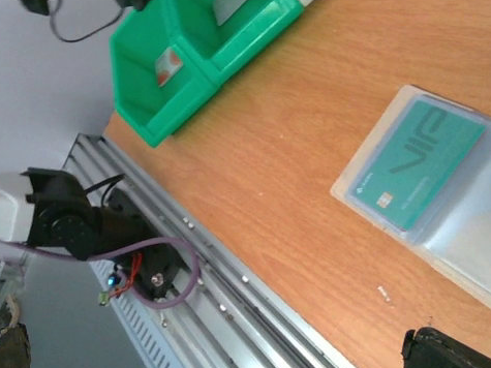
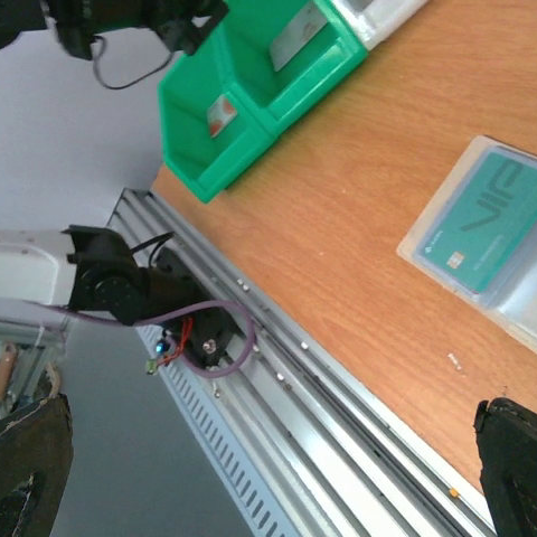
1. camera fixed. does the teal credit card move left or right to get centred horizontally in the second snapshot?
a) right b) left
b) left
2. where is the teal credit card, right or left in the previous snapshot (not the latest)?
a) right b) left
a) right
